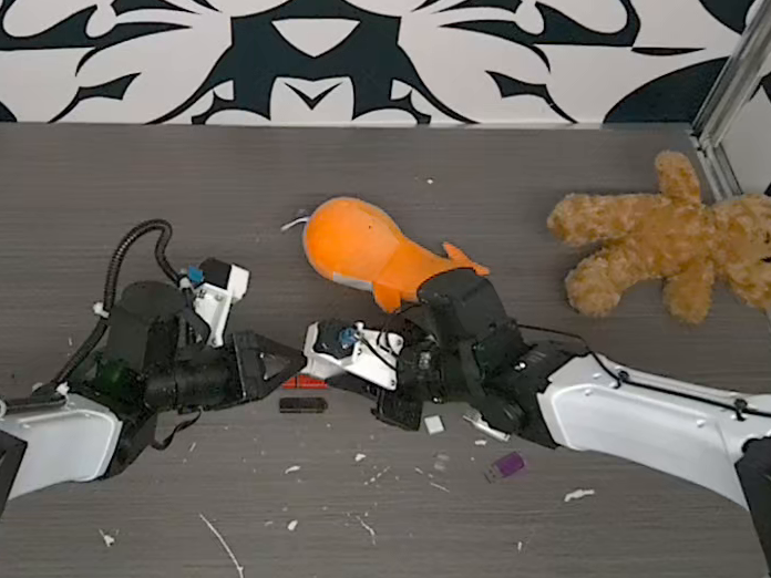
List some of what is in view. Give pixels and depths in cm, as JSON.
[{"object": "brown teddy bear", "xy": [746, 247], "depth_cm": 100.0}]
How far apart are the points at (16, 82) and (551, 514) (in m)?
0.890
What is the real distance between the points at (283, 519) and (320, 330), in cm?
23.9
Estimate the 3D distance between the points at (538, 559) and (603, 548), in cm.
7.0
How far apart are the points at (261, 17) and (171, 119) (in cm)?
22.4
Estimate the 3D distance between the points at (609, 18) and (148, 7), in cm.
61.8
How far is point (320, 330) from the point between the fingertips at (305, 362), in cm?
11.4
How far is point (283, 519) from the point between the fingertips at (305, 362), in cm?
16.6
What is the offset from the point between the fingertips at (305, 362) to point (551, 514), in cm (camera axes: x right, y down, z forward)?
25.7, 16.0, 0.5
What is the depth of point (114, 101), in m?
1.226
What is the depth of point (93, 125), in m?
1.240
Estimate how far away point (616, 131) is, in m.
1.262
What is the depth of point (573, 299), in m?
0.998
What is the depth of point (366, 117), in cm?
125.8
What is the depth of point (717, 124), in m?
1.233
